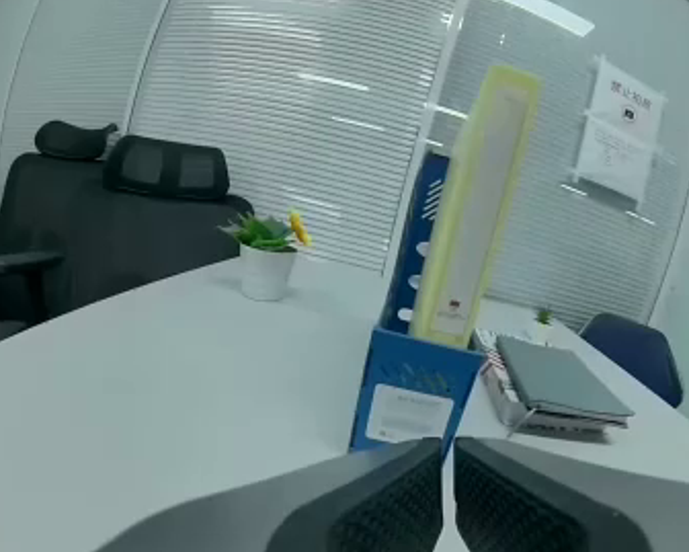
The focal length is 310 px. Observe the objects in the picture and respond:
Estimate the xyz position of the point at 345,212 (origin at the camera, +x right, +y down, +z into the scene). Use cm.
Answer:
(0.0, -19.6, 97.0)

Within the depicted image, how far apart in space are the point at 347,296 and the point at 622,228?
0.989m

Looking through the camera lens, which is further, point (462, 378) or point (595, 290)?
point (595, 290)

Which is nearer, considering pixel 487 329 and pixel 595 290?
pixel 487 329

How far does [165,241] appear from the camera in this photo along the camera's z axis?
854 mm

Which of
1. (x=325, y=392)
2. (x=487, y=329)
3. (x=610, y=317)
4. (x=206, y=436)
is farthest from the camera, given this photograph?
(x=610, y=317)

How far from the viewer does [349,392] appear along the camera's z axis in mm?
342

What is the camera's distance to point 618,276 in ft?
2.720

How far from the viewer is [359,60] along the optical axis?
2.891 feet

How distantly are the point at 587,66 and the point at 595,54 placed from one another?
0.071 m

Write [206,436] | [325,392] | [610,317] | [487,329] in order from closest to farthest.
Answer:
[206,436]
[325,392]
[487,329]
[610,317]

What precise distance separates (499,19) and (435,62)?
0.921 feet

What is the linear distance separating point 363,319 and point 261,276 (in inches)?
7.81

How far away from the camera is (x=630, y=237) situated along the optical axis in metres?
0.795

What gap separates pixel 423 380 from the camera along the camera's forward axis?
20.8 cm

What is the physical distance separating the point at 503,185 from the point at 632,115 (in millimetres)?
1145

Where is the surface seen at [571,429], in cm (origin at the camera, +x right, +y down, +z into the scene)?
(26.7, 19.4, 28.3)

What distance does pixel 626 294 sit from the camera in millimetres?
833

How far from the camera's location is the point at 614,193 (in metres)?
0.785

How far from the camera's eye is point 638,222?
2.556 feet

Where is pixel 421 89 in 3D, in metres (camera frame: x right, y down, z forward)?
(0.205, -0.580, 0.860)

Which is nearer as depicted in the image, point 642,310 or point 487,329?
point 487,329

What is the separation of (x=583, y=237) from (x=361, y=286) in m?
0.773
